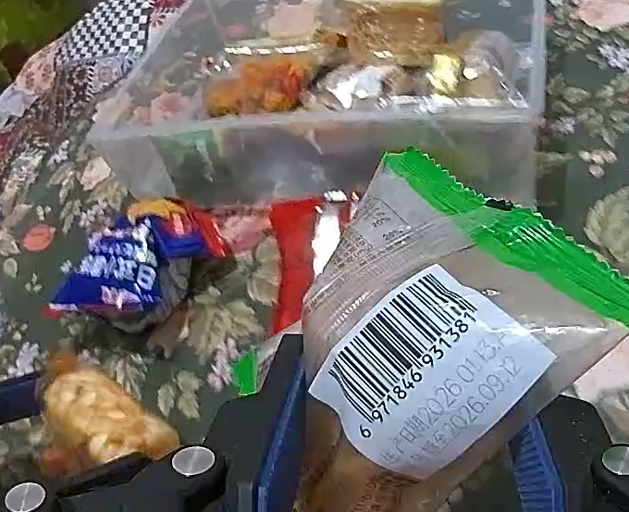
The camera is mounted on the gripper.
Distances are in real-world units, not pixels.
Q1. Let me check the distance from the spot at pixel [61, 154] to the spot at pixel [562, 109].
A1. 39.2 cm.

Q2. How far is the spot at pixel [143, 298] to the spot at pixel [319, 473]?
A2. 18.6 cm.

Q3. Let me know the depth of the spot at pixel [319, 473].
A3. 10.3 cm.

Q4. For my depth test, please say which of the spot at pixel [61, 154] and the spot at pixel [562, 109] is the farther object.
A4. The spot at pixel [61, 154].

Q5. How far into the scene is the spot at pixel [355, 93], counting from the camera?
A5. 28.6 cm.

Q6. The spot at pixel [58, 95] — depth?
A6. 98.9 cm.

